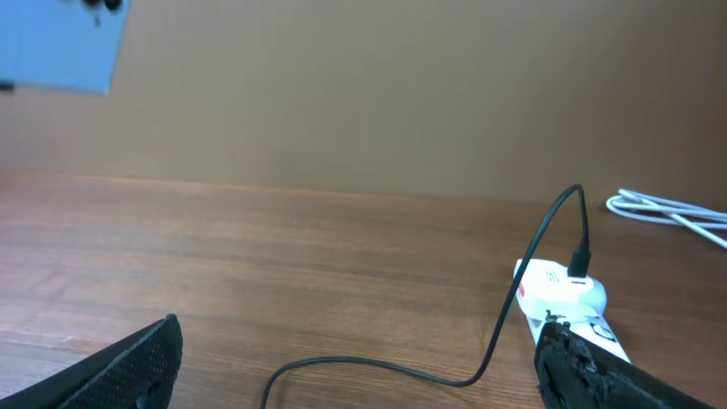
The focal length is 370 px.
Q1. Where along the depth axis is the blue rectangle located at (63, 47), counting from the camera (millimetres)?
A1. 203 mm

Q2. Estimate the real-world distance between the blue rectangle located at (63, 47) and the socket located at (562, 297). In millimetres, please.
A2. 397 mm

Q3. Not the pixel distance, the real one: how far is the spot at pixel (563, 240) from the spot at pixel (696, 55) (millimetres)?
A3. 308 mm

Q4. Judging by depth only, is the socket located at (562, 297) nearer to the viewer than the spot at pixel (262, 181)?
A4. Yes

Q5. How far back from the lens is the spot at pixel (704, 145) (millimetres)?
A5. 546 mm

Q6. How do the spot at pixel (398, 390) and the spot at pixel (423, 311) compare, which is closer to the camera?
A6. The spot at pixel (398, 390)

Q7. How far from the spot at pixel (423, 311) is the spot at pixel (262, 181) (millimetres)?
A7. 406 mm

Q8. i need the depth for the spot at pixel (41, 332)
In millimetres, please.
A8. 345 mm

